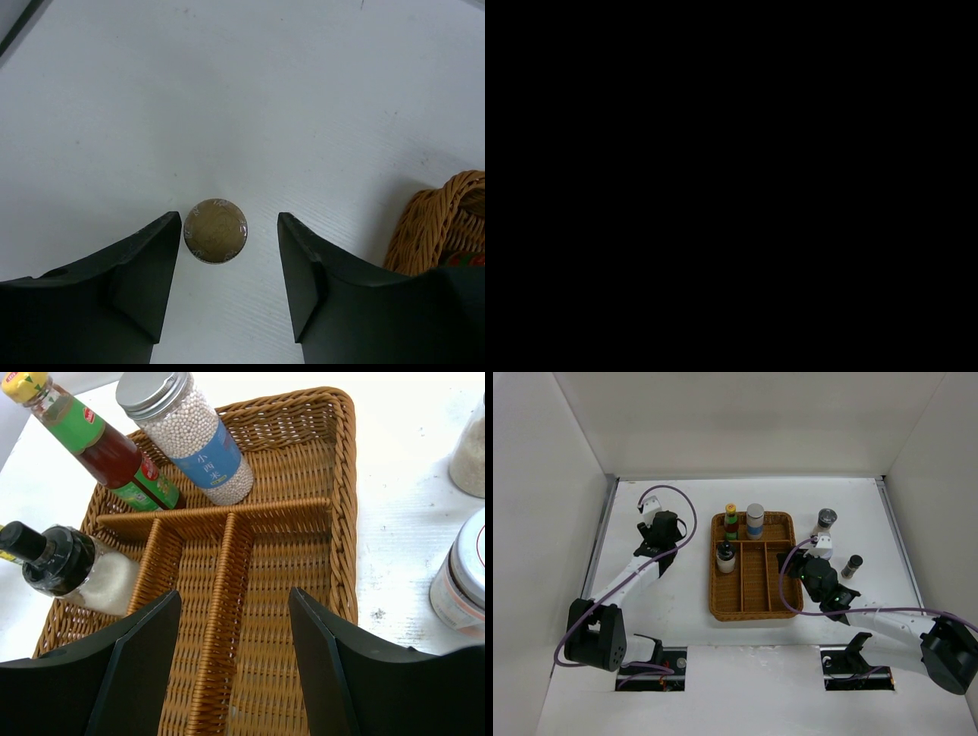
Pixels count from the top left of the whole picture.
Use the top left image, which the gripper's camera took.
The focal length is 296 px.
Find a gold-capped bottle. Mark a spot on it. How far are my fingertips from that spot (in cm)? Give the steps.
Where the fingertips would meet: at (227, 219), depth ~ 14.9 cm
Gold-capped bottle: at (215, 231), depth ~ 12.5 cm
Forward = object depth - fingertip depth = 12.5 - 14.9 = -2.4 cm
Right of the fingertips ~ -0.4 cm
Down from the fingertips ~ 0.3 cm
Total distance = sqrt(forward**2 + right**2 + down**2) = sqrt((-2.4)**2 + (-0.4)**2 + 0.3**2) = 2.5 cm
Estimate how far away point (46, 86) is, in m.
0.285
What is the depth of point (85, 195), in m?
0.270
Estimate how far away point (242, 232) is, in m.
0.126
